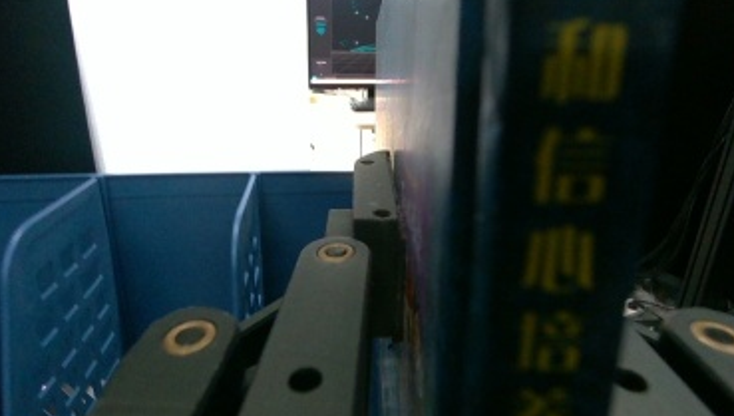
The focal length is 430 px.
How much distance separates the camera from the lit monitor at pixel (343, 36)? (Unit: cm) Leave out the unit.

155.5

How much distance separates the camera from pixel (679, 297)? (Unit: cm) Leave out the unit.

140.1

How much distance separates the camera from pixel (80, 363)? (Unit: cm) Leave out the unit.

21.4

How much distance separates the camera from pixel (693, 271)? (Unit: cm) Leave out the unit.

132.4

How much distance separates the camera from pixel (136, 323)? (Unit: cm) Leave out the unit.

27.0

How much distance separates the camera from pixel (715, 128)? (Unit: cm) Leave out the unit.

124.3

